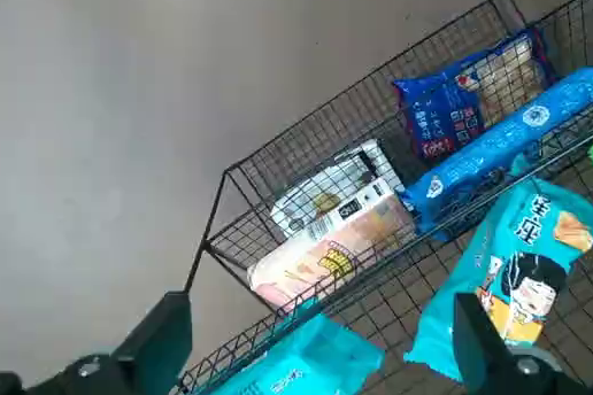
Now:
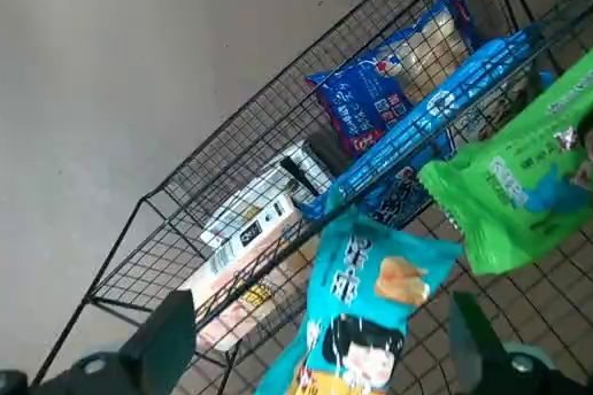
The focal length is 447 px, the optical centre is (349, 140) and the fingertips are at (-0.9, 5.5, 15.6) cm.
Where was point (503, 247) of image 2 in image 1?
out of view
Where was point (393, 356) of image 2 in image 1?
[555, 292]
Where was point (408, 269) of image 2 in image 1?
[578, 223]
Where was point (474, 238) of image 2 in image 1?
out of view
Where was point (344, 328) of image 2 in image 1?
[520, 265]
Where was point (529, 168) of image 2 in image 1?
out of view
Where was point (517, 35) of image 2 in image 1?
out of view
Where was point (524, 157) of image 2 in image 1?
out of view
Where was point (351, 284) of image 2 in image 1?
[536, 228]
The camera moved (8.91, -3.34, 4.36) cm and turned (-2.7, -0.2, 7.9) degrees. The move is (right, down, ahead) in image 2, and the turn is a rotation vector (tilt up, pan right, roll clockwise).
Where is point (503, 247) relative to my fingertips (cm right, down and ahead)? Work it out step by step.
Match in image 1: out of view, so can't triangulate
Estimated depth: about 17.4 cm
Right of the camera = (x - centre x) * depth / focal length = (503 - 349) * 17.4 / 447 = 6.0 cm
Down from the camera = (y - centre y) * depth / focal length = (247 - 140) * 17.4 / 447 = 4.2 cm
Offset = (right, down, depth) - fingertips = (6.0, 4.2, 17.4) - (-0.9, 5.5, 15.6) = (6.9, -1.3, 1.8) cm
Between the fingers? no
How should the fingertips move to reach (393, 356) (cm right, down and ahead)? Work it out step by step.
Match in image 1: (555, 292)
Lens distortion: small
With the camera's turn undone = (555, 292) rotated by (2.7, 0.2, -7.9) degrees = (571, 240)
Parallax in x = 571 - 393 = 178 px
Pixels from centre = 571 - 349 = 222 px
Depth = (focal length * move right - pixels from centre * move ahead) / parallax = (447 * 8.91 - 222 * 4.36) / 178 = (3982.77 - 967.92) / 178 = 3014.85 / 178 = 16.9 cm
Right of the camera = (x - centre x) * depth / focal length = (393 - 349) * 16.9 / 447 = 1.7 cm
Down from the camera = (y - centre y) * depth / focal length = (356 - 140) * 16.9 / 447 = 8.2 cm
Offset = (right, down, depth) - fingertips = (1.7, 8.2, 16.9) - (-0.9, 5.5, 15.6) = (2.6, 2.7, 1.3) cm
Between the fingers? no
